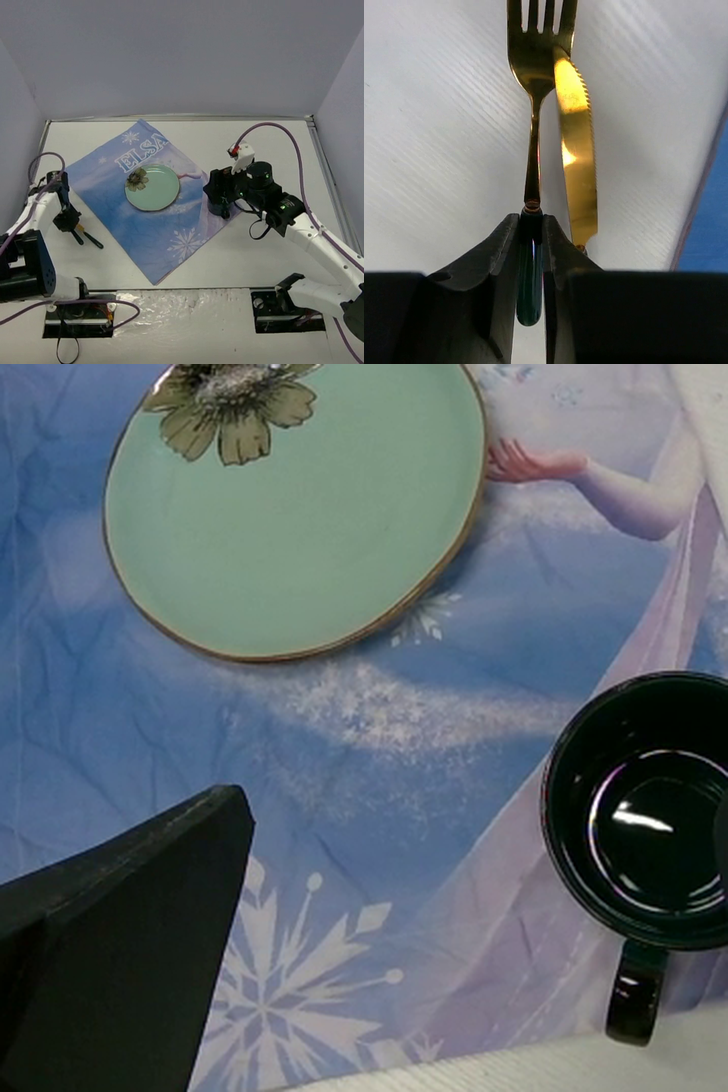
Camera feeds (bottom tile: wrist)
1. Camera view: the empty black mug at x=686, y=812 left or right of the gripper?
right
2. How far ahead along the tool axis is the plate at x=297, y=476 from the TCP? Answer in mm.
~266 mm
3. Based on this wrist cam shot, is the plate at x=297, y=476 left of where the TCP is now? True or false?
true
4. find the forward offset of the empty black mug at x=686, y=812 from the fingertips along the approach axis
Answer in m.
~0.093 m
